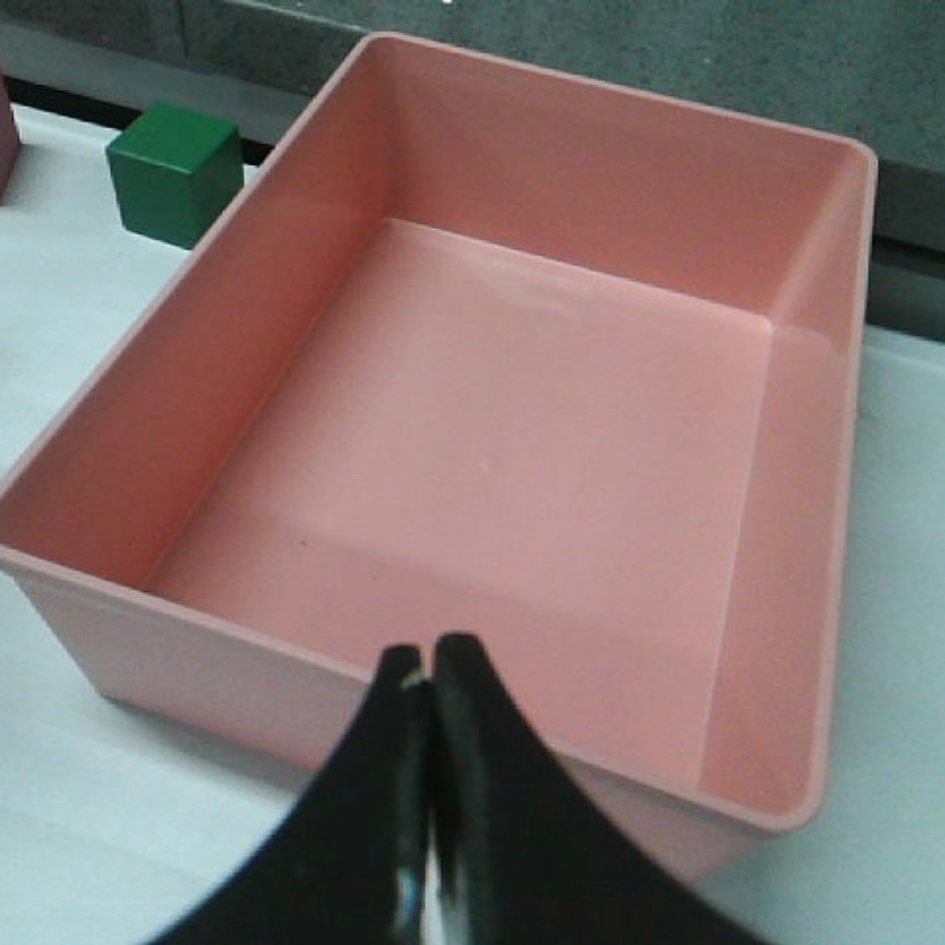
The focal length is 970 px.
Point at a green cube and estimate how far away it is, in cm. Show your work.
Pixel: (176, 166)
Edges: (153, 237), (191, 111)
Size in the image = sqrt((191 - 153)^2 + (237 - 111)^2) = 132 px
Actual size: about 6.7 cm
Depth = focal length * actual size / size in the image = 970 * 6.7 / 132 = 49.2 cm
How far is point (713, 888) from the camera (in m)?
0.326
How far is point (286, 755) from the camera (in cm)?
33.0
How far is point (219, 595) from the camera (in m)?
0.378
